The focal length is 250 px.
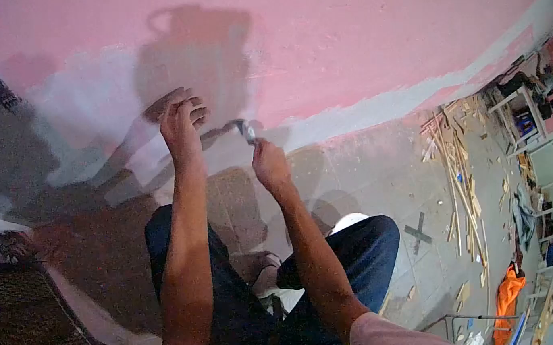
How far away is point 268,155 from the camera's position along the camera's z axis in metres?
0.505

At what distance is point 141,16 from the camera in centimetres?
23.2

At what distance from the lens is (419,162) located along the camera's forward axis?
1668mm

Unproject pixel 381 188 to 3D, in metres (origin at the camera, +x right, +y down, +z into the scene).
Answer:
(0.650, 0.105, 1.428)

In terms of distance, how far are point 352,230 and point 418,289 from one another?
3.747 feet

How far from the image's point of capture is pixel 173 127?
361 millimetres

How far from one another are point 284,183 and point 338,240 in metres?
0.273

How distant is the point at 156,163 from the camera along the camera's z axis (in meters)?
0.720

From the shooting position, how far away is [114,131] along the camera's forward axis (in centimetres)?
44.1

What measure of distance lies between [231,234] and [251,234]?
87 millimetres

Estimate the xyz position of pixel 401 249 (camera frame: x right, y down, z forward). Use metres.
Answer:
(0.794, 0.485, 1.359)

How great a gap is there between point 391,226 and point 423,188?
1225 mm

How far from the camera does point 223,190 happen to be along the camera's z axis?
1.126 metres

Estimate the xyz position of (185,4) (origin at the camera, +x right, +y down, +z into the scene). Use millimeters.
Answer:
(-108, -215, 245)

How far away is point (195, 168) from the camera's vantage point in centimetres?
36.7

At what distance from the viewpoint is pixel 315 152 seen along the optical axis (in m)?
1.334

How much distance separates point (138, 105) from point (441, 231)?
79.31 inches
